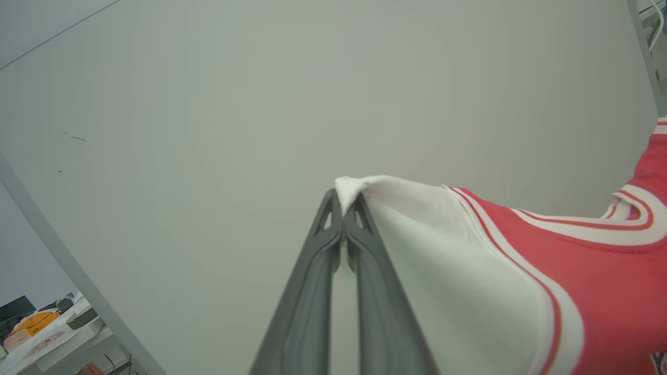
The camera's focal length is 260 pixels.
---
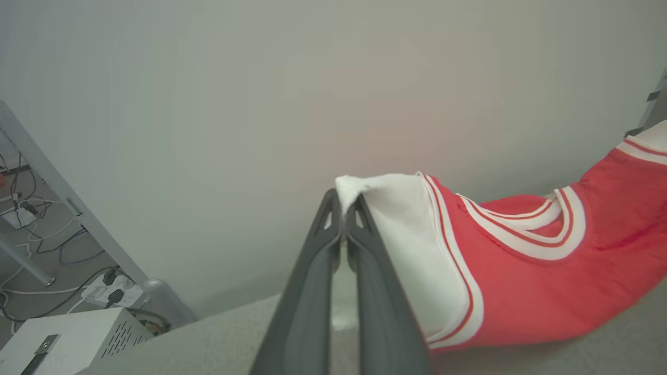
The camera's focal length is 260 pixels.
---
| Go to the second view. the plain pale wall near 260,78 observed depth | 34.1 centimetres |
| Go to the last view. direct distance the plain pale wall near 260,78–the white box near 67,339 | 65.0 centimetres |
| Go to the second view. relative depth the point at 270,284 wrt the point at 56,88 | 25.4 centimetres |
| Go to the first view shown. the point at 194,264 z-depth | 41.9 centimetres |
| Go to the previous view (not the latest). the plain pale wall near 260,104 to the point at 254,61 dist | 6.8 centimetres |
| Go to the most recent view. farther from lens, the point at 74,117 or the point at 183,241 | the point at 183,241 |
